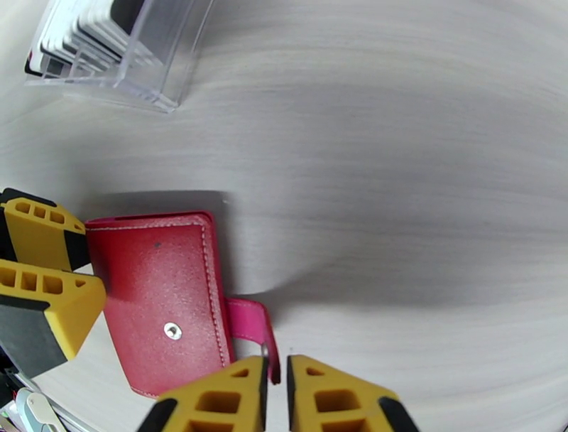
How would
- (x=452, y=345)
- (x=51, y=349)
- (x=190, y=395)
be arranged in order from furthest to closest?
(x=452, y=345), (x=51, y=349), (x=190, y=395)

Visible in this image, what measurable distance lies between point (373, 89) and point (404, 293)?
0.09m

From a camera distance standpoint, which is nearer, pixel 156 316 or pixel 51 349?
pixel 51 349

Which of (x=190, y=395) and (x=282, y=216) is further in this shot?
(x=282, y=216)

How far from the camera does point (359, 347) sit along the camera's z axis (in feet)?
0.41

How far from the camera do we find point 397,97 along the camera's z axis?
105 millimetres

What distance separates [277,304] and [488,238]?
9.9 centimetres

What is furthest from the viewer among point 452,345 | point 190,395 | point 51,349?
point 452,345

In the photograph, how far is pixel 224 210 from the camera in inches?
4.98

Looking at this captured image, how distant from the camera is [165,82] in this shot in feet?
0.39

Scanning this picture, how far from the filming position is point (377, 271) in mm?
118

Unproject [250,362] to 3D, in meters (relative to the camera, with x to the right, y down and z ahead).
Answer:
(-0.009, 0.042, 0.082)

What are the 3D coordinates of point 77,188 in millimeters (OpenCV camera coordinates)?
(-120, -19, 143)

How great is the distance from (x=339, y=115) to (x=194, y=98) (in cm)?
6.4

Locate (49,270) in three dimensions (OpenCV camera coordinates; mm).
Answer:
(-98, 21, 94)

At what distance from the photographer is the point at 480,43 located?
91 millimetres

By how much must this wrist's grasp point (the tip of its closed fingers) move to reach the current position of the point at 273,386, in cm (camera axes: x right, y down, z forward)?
(-0.6, 3.8, 4.8)

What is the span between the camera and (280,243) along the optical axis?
0.407 ft

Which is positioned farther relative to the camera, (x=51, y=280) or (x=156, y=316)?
(x=156, y=316)

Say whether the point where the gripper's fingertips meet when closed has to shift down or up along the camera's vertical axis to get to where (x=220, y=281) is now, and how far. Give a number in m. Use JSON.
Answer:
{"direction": "up", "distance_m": 0.024}

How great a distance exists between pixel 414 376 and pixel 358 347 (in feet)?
0.12

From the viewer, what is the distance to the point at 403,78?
0.10 metres

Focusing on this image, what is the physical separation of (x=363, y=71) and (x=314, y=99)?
0.02 meters

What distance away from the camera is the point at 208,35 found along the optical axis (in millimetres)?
115

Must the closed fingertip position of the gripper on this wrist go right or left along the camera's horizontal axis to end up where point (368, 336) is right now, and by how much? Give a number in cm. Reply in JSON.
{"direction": "right", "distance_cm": 3.7}

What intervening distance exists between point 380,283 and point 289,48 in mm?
106

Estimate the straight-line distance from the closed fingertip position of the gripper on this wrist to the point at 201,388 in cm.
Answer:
3.3
